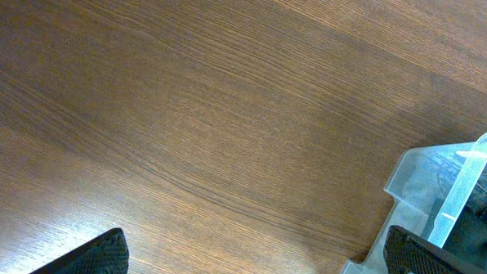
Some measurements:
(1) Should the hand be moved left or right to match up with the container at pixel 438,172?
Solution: Right.
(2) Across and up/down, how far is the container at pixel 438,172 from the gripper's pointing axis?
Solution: Right: 18.7 cm, down: 7.0 cm.
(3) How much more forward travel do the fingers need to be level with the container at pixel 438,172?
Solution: Roughly 16.4 cm.
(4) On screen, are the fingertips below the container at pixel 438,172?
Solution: Yes.
